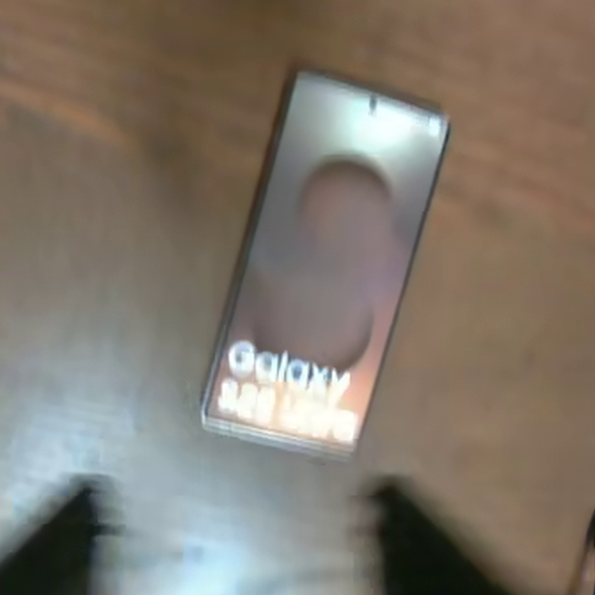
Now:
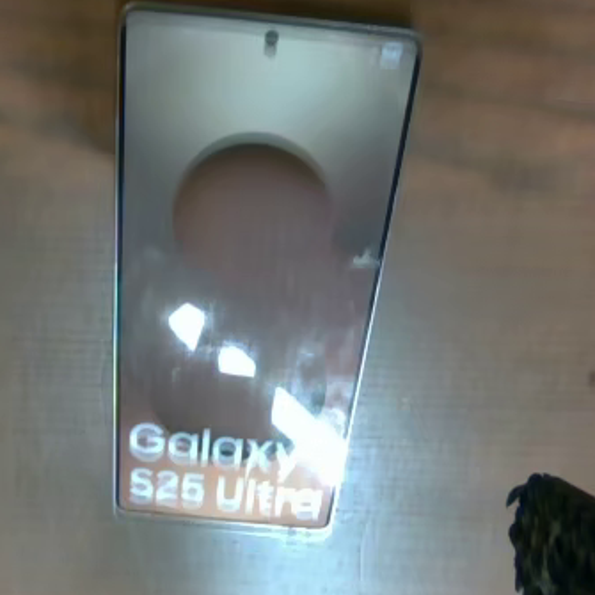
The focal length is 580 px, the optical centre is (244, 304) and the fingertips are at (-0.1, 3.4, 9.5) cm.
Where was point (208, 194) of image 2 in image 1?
[324, 188]
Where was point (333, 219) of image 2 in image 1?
[390, 219]
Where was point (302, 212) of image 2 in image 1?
[373, 211]
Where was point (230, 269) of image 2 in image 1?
[326, 240]
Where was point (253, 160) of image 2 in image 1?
[352, 172]
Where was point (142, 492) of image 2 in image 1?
[228, 401]
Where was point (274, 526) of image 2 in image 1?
[316, 444]
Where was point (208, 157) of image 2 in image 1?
[327, 163]
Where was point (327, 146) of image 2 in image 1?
[395, 171]
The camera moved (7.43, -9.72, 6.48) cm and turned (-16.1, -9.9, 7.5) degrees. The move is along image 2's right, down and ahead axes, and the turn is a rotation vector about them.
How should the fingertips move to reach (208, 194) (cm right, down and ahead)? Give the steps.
In image 1: (324, 188)
Lens distortion: small
With the camera's turn undone = (324, 188) rotated by (16.1, 9.9, -7.5) degrees = (415, -24)
Shift in y = -24 − 194 = -218 px
Pixels from centre = -24 − 304 = -328 px
Depth = (focal length × move down − pixels from centre × move ahead) ÷ shift = (580 × (-9.72) − (-328) × 6.48) ÷ (-218) = (-5637.6 − (-2125.44)) ÷ (-218) = -3512.16 ÷ (-218) = 16.1 cm
Right of the camera = (x − centre x) × depth ÷ focal length = (208 − 244) × 16.1 ÷ 580 = -1.0 cm
Down from the camera = (y − centre y) × depth ÷ focal length = (194 − 304) × 16.1 ÷ 580 = -3.1 cm
Offset = (right, down, depth) − fingertips = (-1.0, -3.1, 16.1) − (-0.1, 3.4, 9.5) = (-0.9, -6.5, 6.6) cm
Between the fingers? no
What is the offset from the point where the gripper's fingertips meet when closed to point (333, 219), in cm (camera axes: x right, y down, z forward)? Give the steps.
In image 1: (390, 219)
Lens distortion: small
With the camera's turn undone = (390, 219) rotated by (16.1, 9.9, -7.5) degrees = (497, -1)
Shift in y = -1 − 219 = -220 px
Pixels from centre = -1 − 304 = -305 px
Depth = (focal length × move down − pixels from centre × move ahead) ÷ shift = (580 × (-9.72) − (-305) × 6.48) ÷ (-220) = (-5637.6 − (-1976.4)) ÷ (-220) = -3661.2 ÷ (-220) = 16.6 cm
Right of the camera = (x − centre x) × depth ÷ focal length = (333 − 244) × 16.6 ÷ 580 = 2.5 cm
Down from the camera = (y − centre y) × depth ÷ focal length = (219 − 304) × 16.6 ÷ 580 = -2.4 cm
Offset = (right, down, depth) − fingertips = (2.5, -2.4, 16.6) − (-0.1, 3.4, 9.5) = (2.6, -5.8, 7.1) cm
Between the fingers? no
